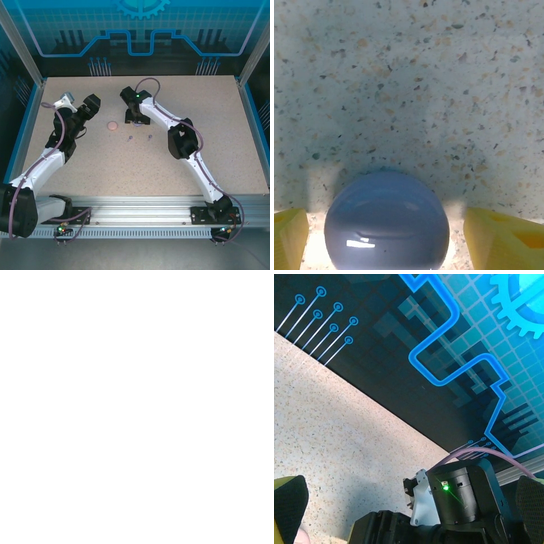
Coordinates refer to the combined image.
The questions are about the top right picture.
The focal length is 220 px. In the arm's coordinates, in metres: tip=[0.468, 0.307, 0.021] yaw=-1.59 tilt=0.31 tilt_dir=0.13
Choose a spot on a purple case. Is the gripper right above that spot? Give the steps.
Purple case: pixel (387, 233)
Where the gripper would land: (385, 219)
Gap right in the picture ≈ 0.001 m
Gap up in the picture ≈ 0.003 m
Picture right, in the arm's axes = (cos(yaw), sin(yaw)) = (cos(-1.59), sin(-1.59)) = (-0.019, -1.000)
Picture up, in the arm's axes = (-sin(yaw), cos(yaw)) = (1.000, -0.019)
Move = gap right × picture right + gap up × picture up = 0.001 × (-0.019, -1.000) + 0.003 × (1.000, -0.019) = (0.003, -0.001) m
New position = tip + move = (0.468, 0.307) + (0.003, -0.001) = (0.471, 0.306) m
Length of the move = √(0.003² + (-0.001)²) = 0.003 m
Lined up (within 0.02 m)? 0.003 < 0.02, so yes
